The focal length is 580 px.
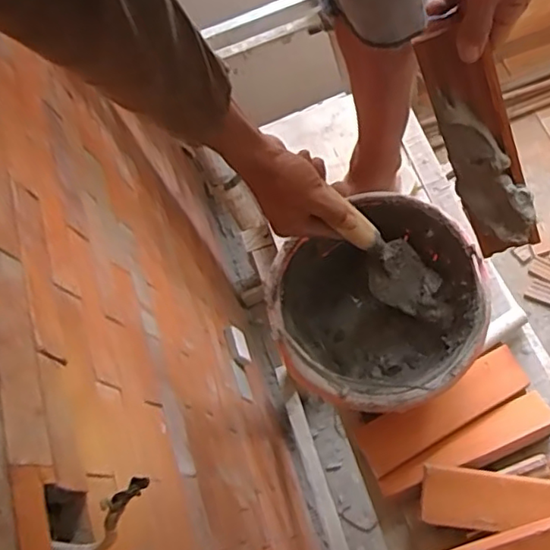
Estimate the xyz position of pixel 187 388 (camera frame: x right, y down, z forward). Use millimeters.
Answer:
(-142, 200, 1101)

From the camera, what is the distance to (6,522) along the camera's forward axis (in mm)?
536

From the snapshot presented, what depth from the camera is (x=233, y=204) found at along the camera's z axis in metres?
1.61

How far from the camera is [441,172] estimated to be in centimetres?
85.1

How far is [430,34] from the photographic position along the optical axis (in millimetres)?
457

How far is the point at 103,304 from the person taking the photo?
906 mm

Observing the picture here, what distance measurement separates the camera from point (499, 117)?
0.48 m

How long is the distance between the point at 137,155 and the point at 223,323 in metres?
0.46

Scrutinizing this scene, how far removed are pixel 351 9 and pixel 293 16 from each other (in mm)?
797

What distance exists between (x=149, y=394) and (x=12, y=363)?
327 mm

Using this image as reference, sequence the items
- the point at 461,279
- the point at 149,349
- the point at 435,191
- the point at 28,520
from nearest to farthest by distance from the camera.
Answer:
1. the point at 28,520
2. the point at 461,279
3. the point at 435,191
4. the point at 149,349

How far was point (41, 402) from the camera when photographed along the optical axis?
65.1 centimetres

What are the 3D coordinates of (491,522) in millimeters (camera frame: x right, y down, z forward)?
(240, 273, 616)

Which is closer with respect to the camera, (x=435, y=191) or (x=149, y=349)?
(x=435, y=191)

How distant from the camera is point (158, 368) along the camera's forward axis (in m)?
1.01

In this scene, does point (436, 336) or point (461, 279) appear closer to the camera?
point (461, 279)

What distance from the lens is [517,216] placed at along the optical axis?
511 mm

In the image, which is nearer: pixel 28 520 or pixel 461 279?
pixel 28 520

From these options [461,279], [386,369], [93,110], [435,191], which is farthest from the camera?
[93,110]

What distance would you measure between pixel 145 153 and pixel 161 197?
124mm

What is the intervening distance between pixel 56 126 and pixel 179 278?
44.5 cm

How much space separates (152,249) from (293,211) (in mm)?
739

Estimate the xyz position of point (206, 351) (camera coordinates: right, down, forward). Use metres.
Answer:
(-0.135, 0.164, 1.338)
